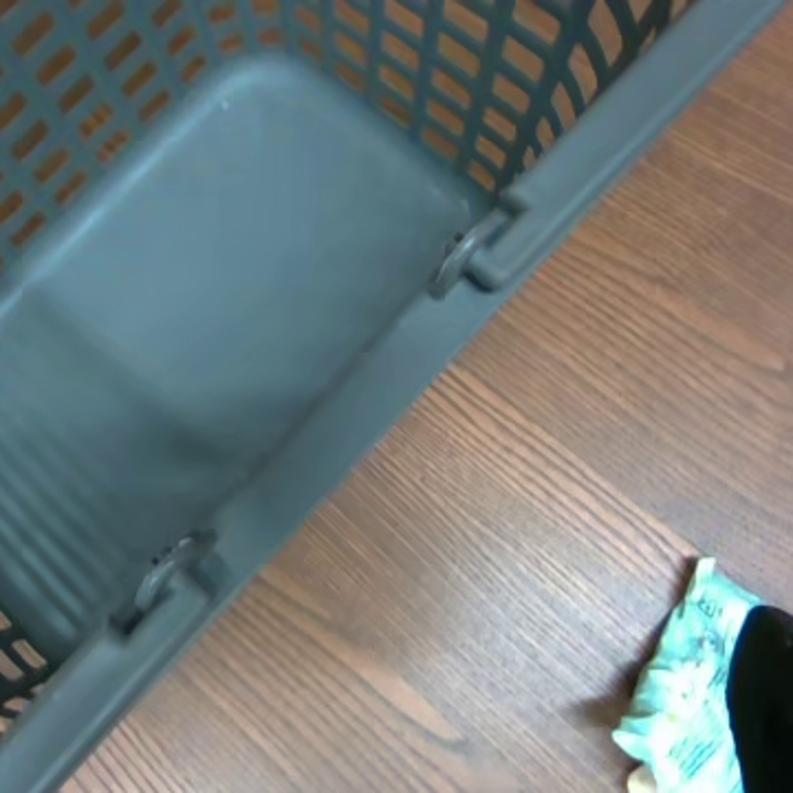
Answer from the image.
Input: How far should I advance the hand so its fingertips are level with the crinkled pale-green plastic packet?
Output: about 16.9cm
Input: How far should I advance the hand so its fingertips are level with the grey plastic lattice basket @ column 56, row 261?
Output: about 37.2cm
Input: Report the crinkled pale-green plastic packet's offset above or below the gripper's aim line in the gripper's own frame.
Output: down: 22.9cm
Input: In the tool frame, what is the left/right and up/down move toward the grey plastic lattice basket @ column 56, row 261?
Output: left: 15.9cm; down: 4.8cm
